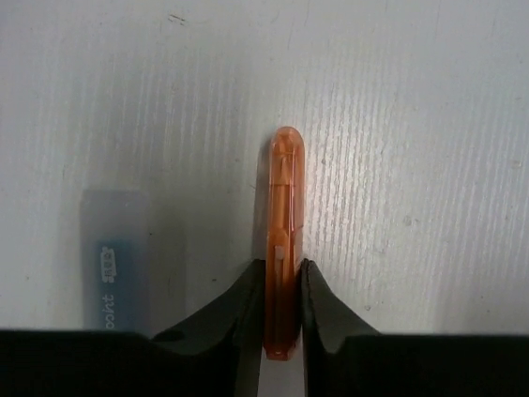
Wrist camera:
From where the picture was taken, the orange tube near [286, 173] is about 0.13m away.
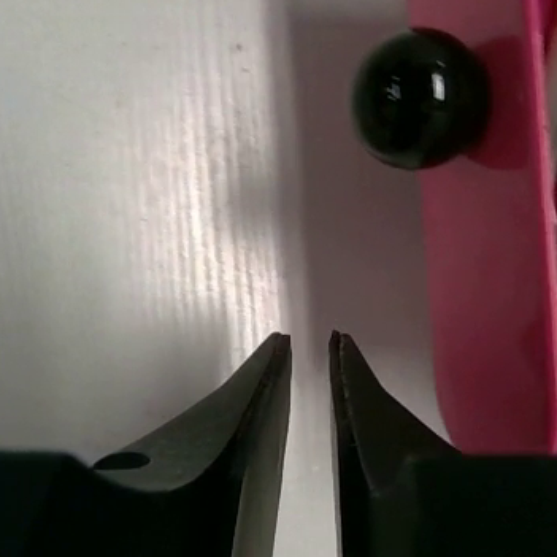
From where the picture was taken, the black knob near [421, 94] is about 0.13m away.
